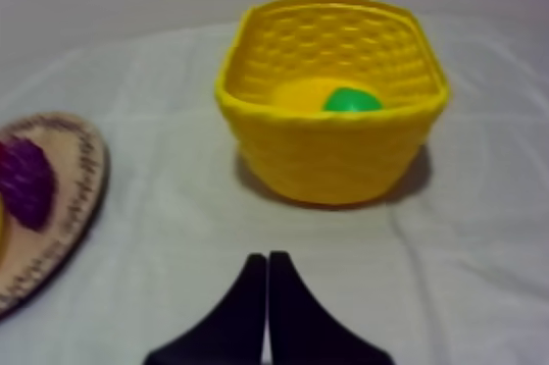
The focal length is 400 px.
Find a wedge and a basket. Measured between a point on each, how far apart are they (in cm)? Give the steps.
Wedge: pixel (351, 100), depth ≈ 36.6 cm
Basket: pixel (338, 157), depth ≈ 28.4 cm
Difference in the image plane ≈ 6.3 cm
Depth difference = 36.6 − 28.4 = 8.2 cm
Straight-line distance = √(difference in the image plane² + depth difference²) = √(6.3² + 8.2²) = 10.3 cm
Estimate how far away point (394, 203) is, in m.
0.336
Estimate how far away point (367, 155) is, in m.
0.285
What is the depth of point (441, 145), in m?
0.383
